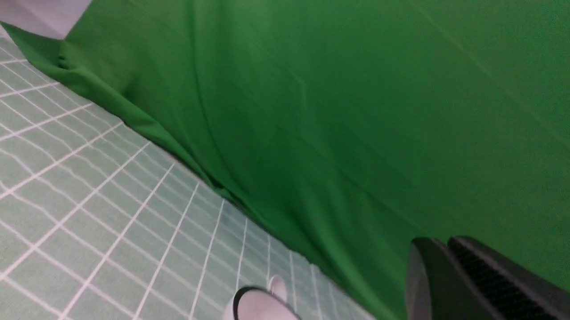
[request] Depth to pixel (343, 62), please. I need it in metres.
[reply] Approximately 0.634 metres.
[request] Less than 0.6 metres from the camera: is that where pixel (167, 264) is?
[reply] Yep.
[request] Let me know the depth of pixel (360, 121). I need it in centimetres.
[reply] Approximately 66.0 centimetres.
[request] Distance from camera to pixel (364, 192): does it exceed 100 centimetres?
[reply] Nope.
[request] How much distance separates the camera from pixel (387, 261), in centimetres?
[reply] Approximately 72.4 centimetres.
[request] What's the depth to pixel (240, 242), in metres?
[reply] Approximately 0.576 metres.
